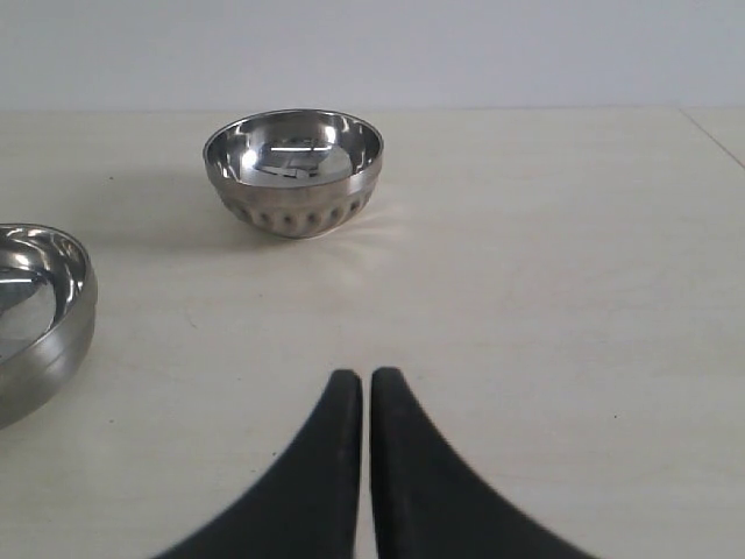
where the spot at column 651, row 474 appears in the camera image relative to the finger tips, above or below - below
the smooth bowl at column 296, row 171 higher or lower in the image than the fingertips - higher
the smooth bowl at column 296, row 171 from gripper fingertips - 36.3 centimeters
